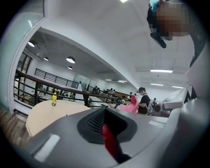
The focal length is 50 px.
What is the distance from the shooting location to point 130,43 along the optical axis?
1840 millimetres

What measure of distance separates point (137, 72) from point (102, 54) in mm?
3954

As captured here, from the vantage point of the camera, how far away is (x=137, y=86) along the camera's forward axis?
5099mm

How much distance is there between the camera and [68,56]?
4.07 m

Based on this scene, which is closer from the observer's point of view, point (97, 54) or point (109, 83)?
point (97, 54)

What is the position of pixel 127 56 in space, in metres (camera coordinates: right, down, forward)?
(1.299, -1.598, 2.617)

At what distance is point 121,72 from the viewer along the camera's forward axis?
2.37 m

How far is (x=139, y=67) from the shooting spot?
344.6 cm

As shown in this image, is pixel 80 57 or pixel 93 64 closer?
pixel 80 57

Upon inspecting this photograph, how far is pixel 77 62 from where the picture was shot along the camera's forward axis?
17.503ft

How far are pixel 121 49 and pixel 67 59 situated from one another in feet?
9.44

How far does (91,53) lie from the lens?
4.595ft

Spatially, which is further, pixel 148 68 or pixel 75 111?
pixel 148 68

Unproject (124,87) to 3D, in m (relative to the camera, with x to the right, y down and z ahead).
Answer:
(2.649, 0.702, 6.716)

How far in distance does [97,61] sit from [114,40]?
112.51 inches

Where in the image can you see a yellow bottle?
(54, 99)

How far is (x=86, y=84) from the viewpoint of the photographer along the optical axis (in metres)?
7.04

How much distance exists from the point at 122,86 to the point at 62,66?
8097mm
